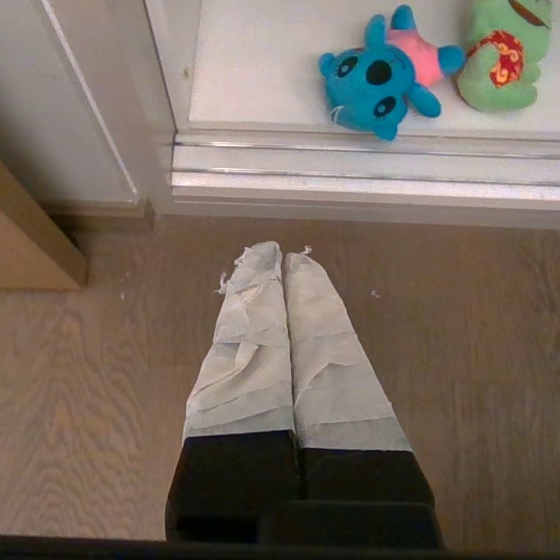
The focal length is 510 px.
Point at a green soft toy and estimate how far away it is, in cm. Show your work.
Location: (498, 76)
Edges: (466, 44), (541, 59)
Apparent size = sqrt((541 - 466)^2 + (59 - 44)^2) = 76 px
True size ≈ 10.8 cm
Distance = focal length * true size / apparent size = 510 * 10.8 / 76 = 72.5 cm
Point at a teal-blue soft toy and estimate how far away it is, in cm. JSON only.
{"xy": [369, 74], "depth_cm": 65.5}
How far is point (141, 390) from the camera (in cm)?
70.1
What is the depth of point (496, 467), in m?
0.649
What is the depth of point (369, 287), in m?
0.737
